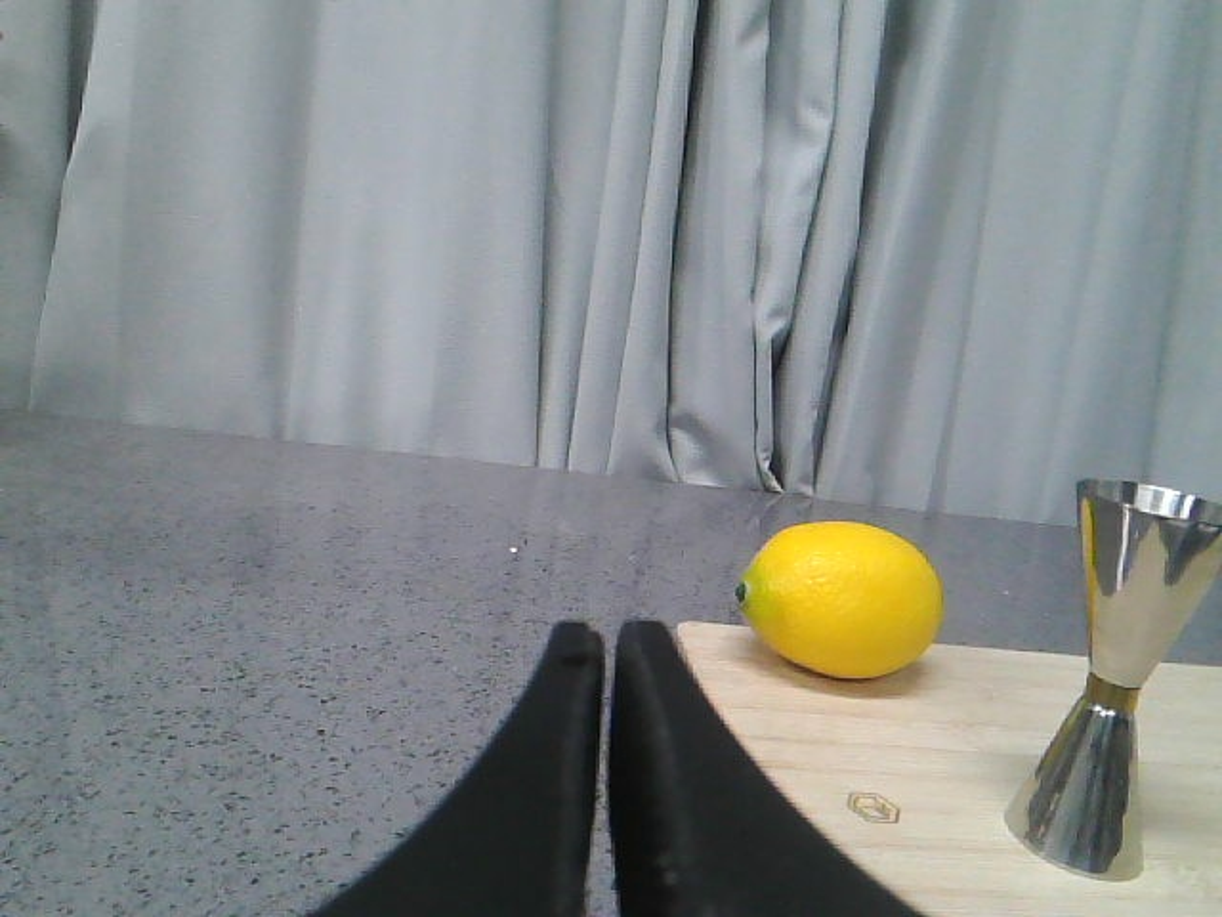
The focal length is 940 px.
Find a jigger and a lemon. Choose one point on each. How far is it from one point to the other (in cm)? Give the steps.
Jigger: at (1121, 679), depth ≈ 29.4 cm
Lemon: at (841, 598), depth ≈ 37.4 cm
Offset in the image plane ≈ 6.7 cm
Depth offset = 37.4 − 29.4 = 8.0 cm
Total distance = √(offset in the image plane² + depth offset²) = √(6.7² + 8.0²) = 10.4 cm
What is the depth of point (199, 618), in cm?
41.9
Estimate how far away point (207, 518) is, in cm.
53.9
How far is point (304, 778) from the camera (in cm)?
31.4
